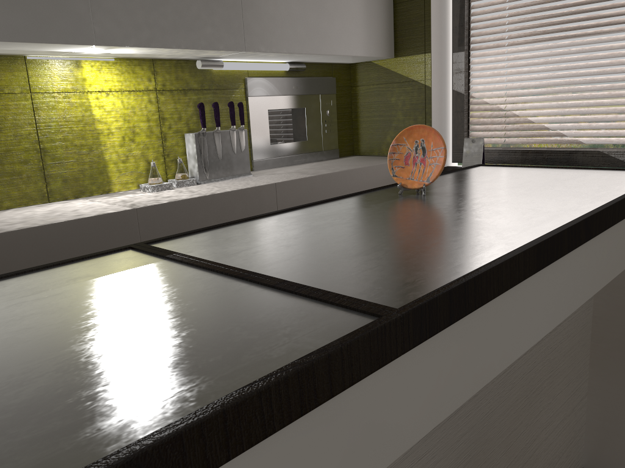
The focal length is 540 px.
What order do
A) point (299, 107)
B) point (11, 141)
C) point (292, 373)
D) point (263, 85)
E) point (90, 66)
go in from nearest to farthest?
point (292, 373) → point (11, 141) → point (90, 66) → point (263, 85) → point (299, 107)

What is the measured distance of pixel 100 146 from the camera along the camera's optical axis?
221 cm

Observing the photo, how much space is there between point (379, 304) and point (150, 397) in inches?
12.1

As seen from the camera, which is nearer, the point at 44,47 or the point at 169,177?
the point at 44,47

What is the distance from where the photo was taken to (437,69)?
292cm

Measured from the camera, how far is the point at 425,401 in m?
0.73

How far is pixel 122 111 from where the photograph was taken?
226 centimetres

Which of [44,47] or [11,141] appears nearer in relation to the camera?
[44,47]

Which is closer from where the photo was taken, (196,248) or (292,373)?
(292,373)

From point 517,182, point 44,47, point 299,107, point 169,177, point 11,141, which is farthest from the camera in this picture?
point 299,107

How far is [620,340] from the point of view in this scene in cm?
186

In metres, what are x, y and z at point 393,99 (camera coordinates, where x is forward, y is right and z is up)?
(3.07, 0.46, 0.76)

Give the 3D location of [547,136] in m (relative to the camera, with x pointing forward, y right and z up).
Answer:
(2.71, 1.17, 0.49)

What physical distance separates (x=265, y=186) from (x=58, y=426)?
1.84 m

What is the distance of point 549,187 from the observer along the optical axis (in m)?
1.51

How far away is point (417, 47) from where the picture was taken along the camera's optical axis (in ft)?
9.52

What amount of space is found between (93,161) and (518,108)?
207cm

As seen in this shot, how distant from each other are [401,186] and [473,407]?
0.62 m

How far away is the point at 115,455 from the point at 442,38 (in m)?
2.92

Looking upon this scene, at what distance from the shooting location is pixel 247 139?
2.56 meters

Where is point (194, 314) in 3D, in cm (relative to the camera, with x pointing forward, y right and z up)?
(71, -15, -11)

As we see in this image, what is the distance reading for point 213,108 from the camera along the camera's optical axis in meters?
2.58

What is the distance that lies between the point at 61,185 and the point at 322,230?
55.4 inches
